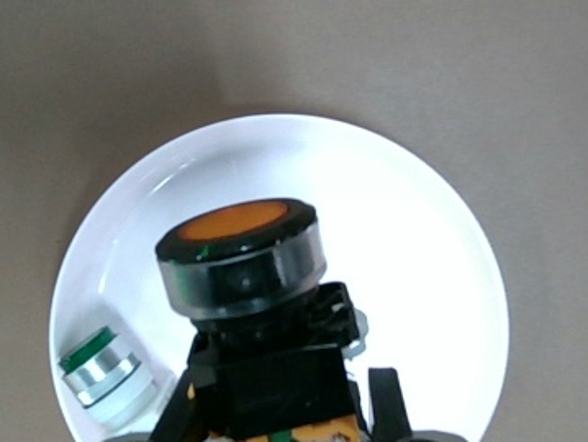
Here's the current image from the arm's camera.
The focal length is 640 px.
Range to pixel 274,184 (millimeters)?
262 millimeters
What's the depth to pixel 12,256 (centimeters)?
27.2 centimeters
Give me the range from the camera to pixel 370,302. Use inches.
10.7 inches
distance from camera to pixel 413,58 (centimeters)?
25.8 centimeters
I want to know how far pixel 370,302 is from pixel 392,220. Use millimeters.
36 millimeters
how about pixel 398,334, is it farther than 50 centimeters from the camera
nope
